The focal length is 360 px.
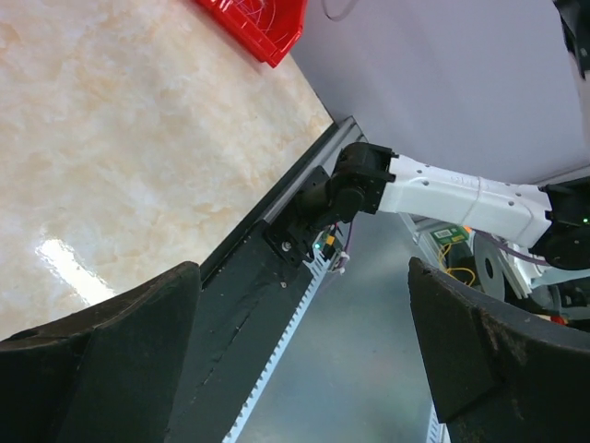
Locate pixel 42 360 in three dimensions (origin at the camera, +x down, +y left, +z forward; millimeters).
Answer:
(23, 44, 60)

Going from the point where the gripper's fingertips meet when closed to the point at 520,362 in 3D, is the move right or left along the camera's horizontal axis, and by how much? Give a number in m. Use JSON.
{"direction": "right", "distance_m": 0.043}

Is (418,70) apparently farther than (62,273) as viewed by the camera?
Yes

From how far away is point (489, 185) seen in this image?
431 millimetres

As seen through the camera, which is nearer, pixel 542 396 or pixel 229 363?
pixel 542 396

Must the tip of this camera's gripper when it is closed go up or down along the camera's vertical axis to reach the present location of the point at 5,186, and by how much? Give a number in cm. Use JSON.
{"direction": "up", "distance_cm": 4.7}

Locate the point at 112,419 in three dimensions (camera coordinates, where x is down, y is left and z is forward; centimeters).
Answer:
(4.6, 4.3, 8.3)

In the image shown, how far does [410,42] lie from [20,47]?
1.871 feet

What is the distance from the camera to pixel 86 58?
1.207 ft

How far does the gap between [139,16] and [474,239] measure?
83.8cm

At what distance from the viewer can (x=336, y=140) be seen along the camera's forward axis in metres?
0.691

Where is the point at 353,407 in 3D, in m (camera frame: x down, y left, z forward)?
(0.256, -0.074, 0.496)

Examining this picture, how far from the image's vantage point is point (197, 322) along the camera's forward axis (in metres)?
0.369

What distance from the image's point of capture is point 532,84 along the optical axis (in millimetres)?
598

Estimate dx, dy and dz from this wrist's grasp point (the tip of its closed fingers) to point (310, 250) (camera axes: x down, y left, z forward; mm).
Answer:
(22, -14, 371)

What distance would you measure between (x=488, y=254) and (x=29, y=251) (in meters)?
0.974

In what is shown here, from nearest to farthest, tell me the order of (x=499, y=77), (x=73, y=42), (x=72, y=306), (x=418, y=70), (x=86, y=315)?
(x=86, y=315) → (x=72, y=306) → (x=73, y=42) → (x=499, y=77) → (x=418, y=70)

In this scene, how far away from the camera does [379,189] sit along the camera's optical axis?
435 millimetres

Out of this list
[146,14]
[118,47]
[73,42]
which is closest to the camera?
[73,42]

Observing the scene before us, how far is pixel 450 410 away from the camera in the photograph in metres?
0.104

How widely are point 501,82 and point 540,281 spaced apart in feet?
3.443

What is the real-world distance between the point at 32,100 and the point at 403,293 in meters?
0.625

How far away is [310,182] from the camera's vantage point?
1.891 feet

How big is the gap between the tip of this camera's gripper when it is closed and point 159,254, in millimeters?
259

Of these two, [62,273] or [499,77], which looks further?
[499,77]

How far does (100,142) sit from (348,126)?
503 millimetres

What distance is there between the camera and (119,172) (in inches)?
14.12
